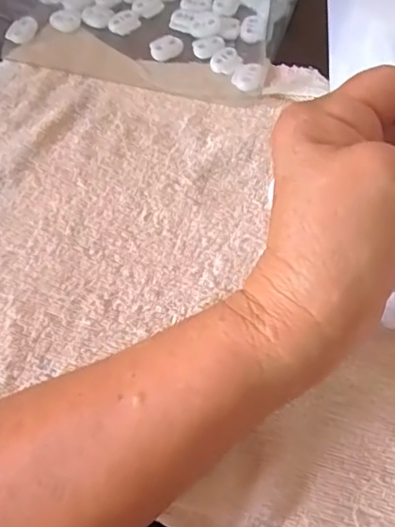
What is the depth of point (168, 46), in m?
0.364
